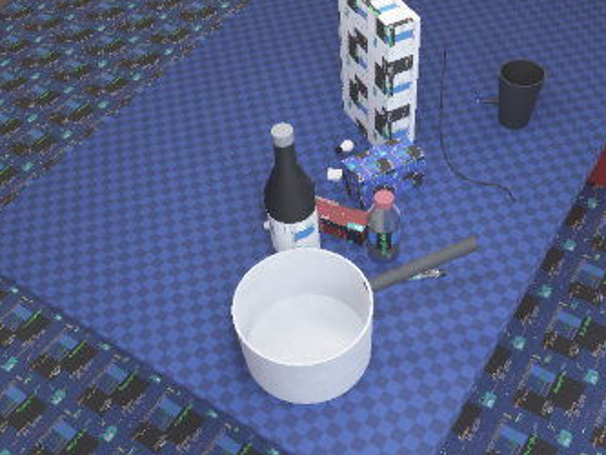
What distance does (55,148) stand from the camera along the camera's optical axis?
2698mm

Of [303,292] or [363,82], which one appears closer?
[303,292]

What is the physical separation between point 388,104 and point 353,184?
15.2cm

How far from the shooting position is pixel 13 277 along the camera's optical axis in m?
1.209

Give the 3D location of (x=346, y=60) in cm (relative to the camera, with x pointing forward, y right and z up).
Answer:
(132.2, 8.3, 31.5)

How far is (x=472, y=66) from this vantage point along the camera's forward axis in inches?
58.97

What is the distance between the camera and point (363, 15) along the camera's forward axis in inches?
46.34

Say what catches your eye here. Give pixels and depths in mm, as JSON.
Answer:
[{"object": "cup", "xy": [519, 97], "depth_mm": 1287}, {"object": "box", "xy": [383, 170], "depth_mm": 1213}, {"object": "bottle", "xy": [290, 197], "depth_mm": 1008}]

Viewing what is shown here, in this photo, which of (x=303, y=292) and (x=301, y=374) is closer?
(x=301, y=374)

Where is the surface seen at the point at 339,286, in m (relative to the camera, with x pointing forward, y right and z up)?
(1.093, 0.057, -0.093)

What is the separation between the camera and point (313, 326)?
1093 millimetres

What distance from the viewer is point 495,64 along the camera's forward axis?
4.907 feet

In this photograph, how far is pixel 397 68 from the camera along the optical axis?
1.168m

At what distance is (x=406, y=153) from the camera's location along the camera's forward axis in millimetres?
1236

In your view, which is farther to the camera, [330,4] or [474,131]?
[330,4]

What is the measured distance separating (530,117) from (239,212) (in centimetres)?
59.2

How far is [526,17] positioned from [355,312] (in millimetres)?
900

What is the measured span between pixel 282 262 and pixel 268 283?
4.2 centimetres
